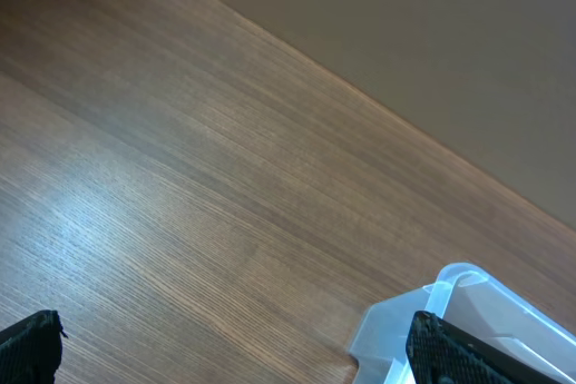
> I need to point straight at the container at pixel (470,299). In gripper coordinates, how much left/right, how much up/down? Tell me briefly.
It's 20.0cm right and 13.9cm down in the gripper's frame.
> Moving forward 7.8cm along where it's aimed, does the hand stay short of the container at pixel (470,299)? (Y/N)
Y
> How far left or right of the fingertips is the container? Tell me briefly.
20.0cm right, approximately.
